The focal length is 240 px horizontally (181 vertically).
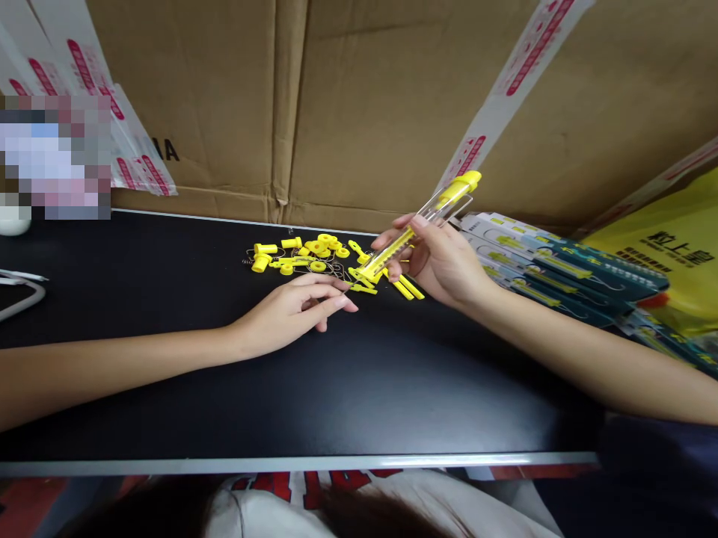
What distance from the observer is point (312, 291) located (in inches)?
9.03

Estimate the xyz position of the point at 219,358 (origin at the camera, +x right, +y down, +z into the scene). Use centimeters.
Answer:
(-11.1, 9.4, 17.3)

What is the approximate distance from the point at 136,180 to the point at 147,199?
0.043 metres

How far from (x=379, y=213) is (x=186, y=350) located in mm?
380

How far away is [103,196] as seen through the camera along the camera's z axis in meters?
0.285

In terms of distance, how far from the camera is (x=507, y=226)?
40.4cm

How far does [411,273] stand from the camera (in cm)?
28.9

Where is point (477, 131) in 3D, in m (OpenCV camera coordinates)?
(0.141, -0.228, 0.352)

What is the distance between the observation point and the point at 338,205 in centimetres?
40.6

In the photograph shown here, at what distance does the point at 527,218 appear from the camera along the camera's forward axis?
497mm

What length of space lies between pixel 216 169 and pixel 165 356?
1.059ft

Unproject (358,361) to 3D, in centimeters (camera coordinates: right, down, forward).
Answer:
(-0.3, 13.9, 27.8)

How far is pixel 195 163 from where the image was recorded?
0.989 feet

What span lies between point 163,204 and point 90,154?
112 millimetres

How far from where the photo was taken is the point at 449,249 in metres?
0.238

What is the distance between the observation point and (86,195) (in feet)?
0.880

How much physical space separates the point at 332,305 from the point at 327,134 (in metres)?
0.286
